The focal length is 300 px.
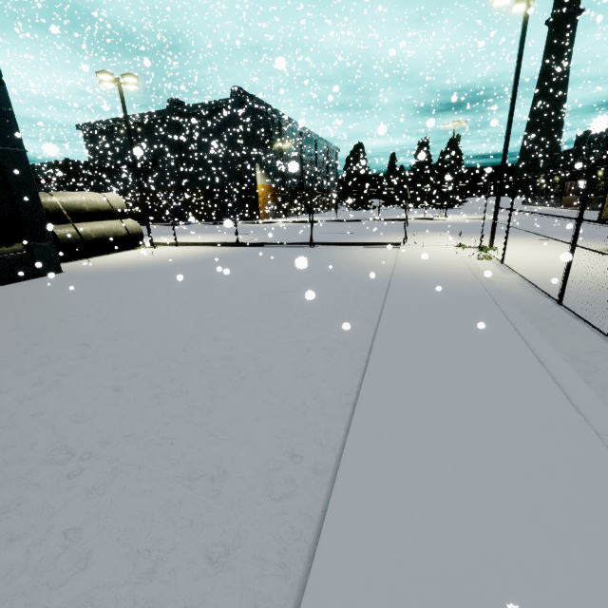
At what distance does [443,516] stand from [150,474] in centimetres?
281

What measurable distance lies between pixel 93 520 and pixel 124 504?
0.81ft

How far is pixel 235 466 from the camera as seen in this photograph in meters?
3.21

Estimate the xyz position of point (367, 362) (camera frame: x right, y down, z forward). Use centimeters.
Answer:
(107, 99, 514)

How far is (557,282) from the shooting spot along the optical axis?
8695 mm

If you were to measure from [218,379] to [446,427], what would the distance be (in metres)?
3.29

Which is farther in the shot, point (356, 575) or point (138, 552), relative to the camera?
point (138, 552)

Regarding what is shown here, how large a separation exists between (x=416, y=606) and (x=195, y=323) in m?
6.37

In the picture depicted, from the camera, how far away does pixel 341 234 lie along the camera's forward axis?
74.6ft

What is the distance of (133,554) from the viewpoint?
8.02 ft

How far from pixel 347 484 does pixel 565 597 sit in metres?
1.54

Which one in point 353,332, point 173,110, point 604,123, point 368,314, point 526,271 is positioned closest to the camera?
point 604,123

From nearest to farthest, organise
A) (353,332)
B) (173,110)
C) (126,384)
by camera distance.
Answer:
1. (126,384)
2. (353,332)
3. (173,110)

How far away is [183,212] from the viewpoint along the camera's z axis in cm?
4903

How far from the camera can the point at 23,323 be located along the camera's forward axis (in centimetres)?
773

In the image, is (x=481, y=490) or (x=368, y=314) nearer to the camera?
(x=481, y=490)

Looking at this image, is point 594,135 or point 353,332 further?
point 594,135

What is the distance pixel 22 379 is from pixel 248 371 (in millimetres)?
3817

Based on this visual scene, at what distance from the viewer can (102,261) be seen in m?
16.4

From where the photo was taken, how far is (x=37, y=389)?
15.7ft

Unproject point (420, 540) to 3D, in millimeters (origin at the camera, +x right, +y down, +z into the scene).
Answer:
(884, 1793, 2309)

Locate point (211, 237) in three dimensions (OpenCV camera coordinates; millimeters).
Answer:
(-7603, -5497, 24953)

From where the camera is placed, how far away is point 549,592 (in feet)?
6.47
